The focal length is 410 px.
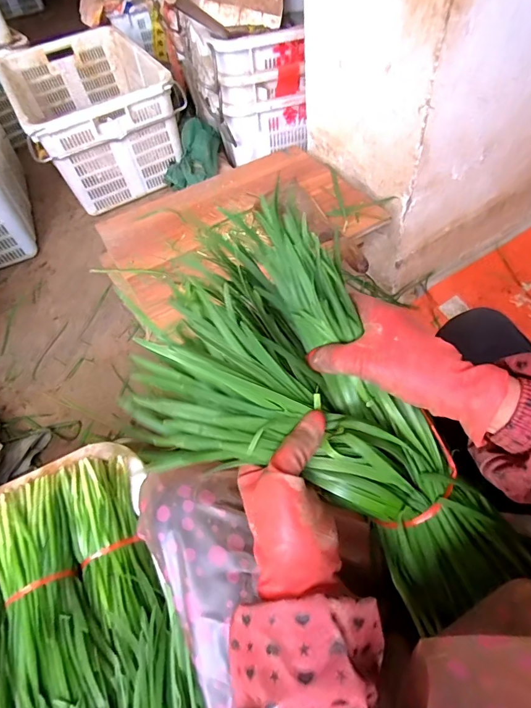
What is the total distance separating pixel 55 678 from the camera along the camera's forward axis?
0.40m

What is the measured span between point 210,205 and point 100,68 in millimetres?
1123

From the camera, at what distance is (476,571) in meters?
0.34

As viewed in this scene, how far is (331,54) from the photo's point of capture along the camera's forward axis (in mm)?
849

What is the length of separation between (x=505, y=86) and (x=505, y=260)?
0.47 metres

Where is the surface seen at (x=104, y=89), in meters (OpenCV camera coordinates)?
(-0.638, -1.055, 1.584)

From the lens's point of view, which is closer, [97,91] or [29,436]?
[29,436]

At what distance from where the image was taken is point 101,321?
3.870 ft

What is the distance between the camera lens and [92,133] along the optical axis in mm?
1177

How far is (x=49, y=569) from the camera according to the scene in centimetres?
45.8

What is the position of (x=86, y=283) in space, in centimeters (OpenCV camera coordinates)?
(-52.5, -21.3, 121.3)

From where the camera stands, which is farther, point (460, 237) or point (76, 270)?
point (76, 270)

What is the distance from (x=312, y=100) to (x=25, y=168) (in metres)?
1.23

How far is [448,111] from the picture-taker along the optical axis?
73.2 centimetres

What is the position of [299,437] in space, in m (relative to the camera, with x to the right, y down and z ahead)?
(0.026, 0.062, 0.314)

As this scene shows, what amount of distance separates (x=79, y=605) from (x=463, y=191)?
3.446 feet

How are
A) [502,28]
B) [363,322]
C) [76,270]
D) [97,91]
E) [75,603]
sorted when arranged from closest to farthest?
[363,322], [75,603], [502,28], [76,270], [97,91]

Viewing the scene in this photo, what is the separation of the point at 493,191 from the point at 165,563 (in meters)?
1.10

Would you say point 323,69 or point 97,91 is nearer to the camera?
point 323,69

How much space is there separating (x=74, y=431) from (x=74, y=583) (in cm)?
56.0

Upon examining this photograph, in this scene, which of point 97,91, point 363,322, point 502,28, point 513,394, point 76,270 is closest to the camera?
point 513,394

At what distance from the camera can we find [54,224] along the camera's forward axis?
1.41 m

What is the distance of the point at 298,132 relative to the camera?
114.2 cm
